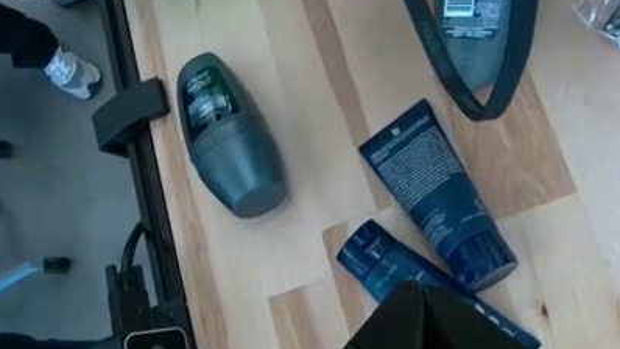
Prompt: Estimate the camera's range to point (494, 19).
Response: 23.9 cm

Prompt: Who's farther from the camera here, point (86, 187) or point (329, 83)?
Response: point (86, 187)

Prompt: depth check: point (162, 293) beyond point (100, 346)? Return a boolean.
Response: true

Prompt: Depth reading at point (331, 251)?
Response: 28.0 cm

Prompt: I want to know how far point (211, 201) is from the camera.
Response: 32.1 cm

